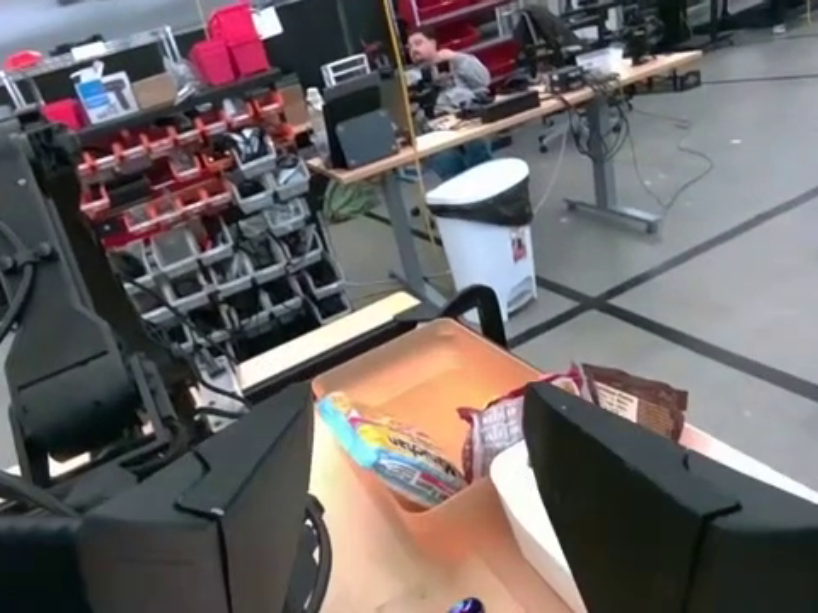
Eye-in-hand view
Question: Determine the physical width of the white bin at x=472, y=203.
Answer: about 1.1 feet

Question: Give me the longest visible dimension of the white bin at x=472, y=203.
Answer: about 2.1 feet

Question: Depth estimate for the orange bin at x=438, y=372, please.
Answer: about 2.2 feet

